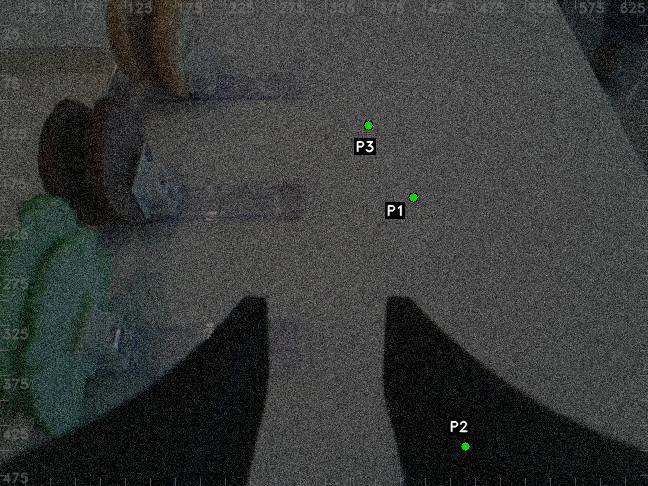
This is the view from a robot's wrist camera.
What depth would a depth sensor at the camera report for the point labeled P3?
46.0 cm

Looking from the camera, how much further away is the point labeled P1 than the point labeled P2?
34.6 cm

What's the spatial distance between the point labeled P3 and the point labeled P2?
41.7 cm

